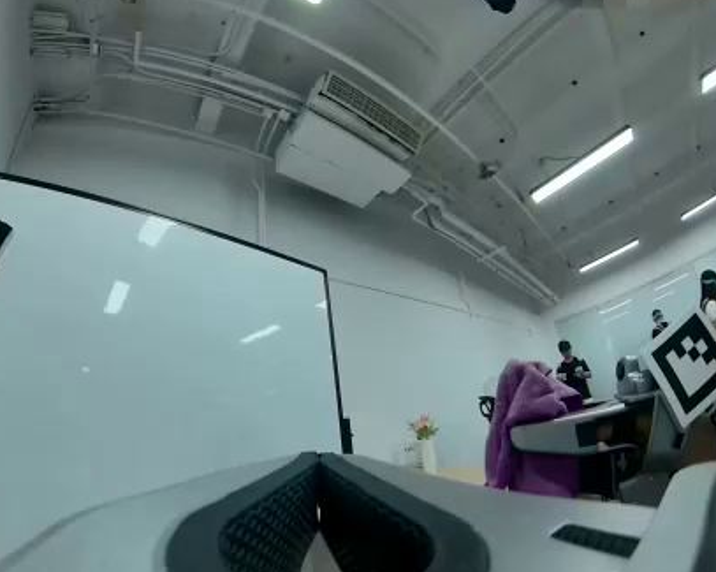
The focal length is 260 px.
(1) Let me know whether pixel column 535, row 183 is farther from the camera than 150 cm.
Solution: yep
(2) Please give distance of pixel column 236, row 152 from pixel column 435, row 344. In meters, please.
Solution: 2.421 m
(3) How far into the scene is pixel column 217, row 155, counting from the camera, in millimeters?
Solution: 1799 mm
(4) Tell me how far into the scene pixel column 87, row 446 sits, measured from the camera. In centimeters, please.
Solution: 30.2 cm
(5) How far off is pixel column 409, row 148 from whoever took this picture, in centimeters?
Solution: 196.0 cm
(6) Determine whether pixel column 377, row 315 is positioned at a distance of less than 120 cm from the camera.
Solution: nope
